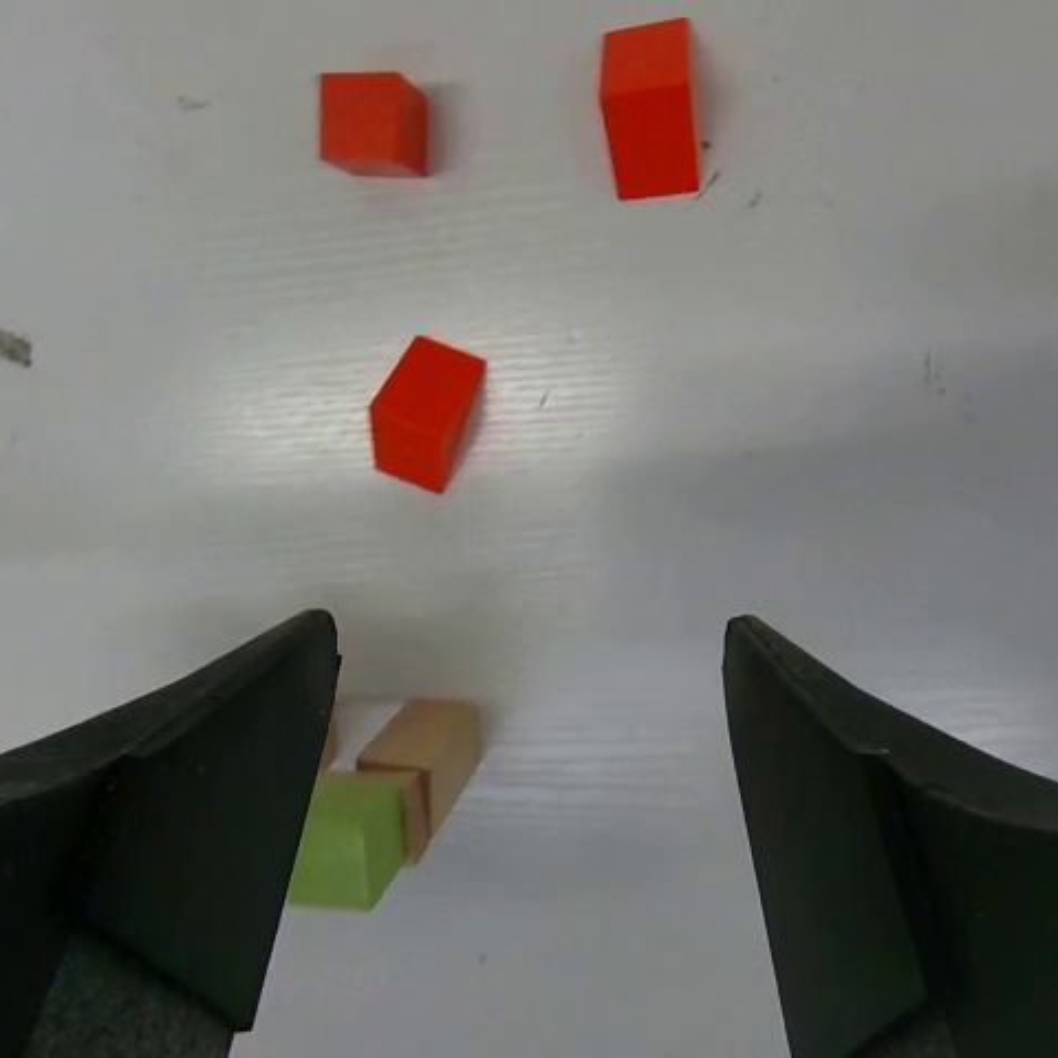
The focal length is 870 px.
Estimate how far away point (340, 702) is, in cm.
31.4
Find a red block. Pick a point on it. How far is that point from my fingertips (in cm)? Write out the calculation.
Where the fingertips would meet: at (525, 634), depth ~ 14.9 cm
Red block: at (644, 78), depth ~ 23.3 cm
Forward = object depth - fingertip depth = 23.3 - 14.9 = 8.4 cm
Right of the fingertips ~ 2.9 cm
Down from the fingertips ~ -14.0 cm
Straight-line distance = sqrt(forward**2 + right**2 + down**2) = sqrt(8.4**2 + 2.9**2 + (-14.0)**2) = 16.6 cm
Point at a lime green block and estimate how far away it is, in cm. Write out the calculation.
Location: (351, 854)
Opposite edges: (340, 907), (366, 777)
Span in the image = sqrt((366 - 340)**2 + (907 - 777)**2) = 133 px
Physical span ~ 3.5 cm
Distance from the camera = focal length * physical span / span in the image = 870 * 3.5 / 133 = 22.9 cm
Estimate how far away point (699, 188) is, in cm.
25.6
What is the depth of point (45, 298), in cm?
30.5
